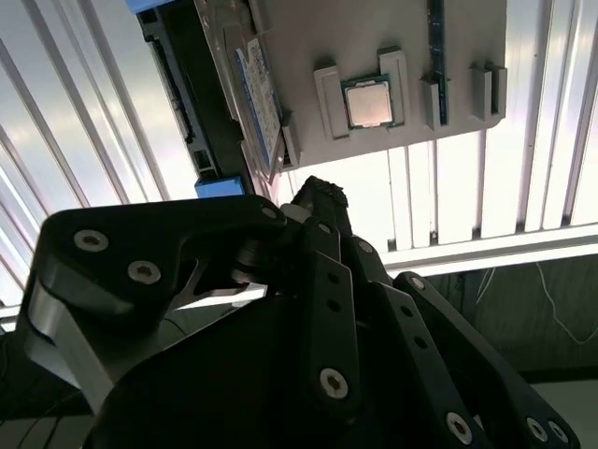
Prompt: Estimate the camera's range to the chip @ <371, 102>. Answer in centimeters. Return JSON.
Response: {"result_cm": 27.6}

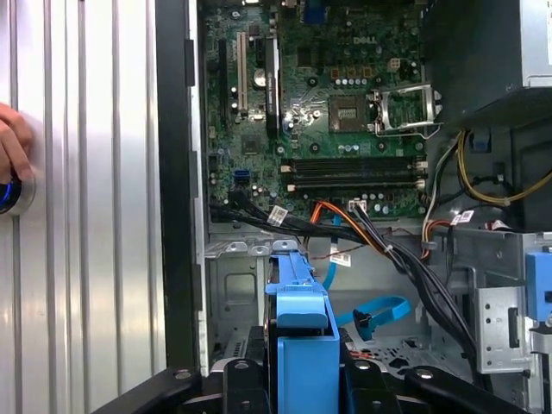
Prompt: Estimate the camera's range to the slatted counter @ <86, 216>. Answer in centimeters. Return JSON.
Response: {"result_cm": 40.0}

